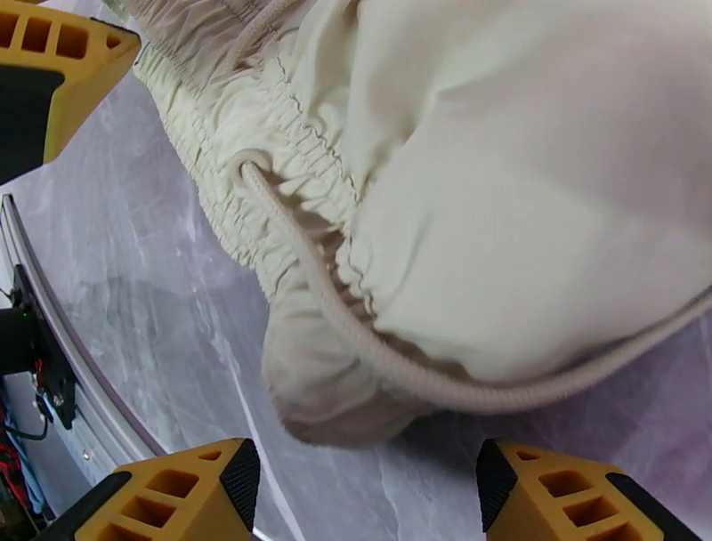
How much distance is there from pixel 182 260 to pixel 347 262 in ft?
0.335

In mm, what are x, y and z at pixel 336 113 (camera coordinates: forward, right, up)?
(95, -8, 43)

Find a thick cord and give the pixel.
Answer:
(356,329)

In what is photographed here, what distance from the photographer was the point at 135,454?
0.179 m

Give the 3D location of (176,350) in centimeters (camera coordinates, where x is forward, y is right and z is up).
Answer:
(15.4, -8.8, -3.5)

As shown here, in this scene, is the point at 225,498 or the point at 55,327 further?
the point at 55,327

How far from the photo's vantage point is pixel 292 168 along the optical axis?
3.95 inches

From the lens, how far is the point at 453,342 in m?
0.067

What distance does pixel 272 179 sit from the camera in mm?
102

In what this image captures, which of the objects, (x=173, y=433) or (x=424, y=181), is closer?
(x=424, y=181)

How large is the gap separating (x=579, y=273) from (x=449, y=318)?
25 mm

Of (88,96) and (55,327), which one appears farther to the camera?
(55,327)

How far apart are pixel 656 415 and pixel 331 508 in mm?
124

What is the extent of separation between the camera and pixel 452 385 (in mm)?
69

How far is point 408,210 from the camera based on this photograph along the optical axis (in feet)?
0.229

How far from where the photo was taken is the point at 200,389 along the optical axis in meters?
0.148

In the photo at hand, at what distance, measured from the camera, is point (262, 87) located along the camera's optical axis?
0.107 m

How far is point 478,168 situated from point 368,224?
2.6 cm
